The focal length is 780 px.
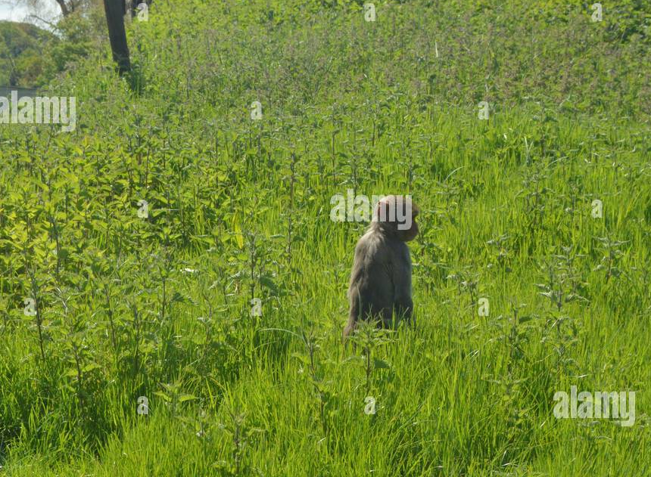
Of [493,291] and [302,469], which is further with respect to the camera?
[493,291]

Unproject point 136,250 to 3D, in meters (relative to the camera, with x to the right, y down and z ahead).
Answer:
(-1.78, 0.11, 7.46)

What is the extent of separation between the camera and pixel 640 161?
9.40 m

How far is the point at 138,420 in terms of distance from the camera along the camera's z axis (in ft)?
16.0

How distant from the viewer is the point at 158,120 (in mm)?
10481

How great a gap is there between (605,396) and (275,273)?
2.97 m

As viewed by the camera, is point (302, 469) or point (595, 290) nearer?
point (302, 469)

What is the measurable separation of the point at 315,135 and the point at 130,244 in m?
3.44

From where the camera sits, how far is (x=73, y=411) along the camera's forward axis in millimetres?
5166

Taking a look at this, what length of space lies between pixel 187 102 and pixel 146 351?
28.8 feet

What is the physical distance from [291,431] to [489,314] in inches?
90.3

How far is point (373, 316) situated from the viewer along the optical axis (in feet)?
19.0

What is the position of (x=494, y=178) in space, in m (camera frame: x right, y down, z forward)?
(2.00, -0.71, 9.12)

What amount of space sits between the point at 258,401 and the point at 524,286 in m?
3.11

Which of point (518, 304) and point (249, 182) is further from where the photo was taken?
point (249, 182)

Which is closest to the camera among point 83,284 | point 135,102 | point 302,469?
point 302,469

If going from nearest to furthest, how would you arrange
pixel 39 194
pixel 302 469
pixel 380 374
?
pixel 302 469 < pixel 380 374 < pixel 39 194

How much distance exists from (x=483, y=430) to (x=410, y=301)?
1.45 metres

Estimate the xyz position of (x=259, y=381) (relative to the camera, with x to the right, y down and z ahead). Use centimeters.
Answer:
(-43, 94, 516)

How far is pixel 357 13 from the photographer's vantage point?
19.0 m

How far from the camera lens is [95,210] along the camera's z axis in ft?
27.4

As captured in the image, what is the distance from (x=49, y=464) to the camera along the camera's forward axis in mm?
4750

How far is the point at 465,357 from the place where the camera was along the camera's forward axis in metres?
5.41
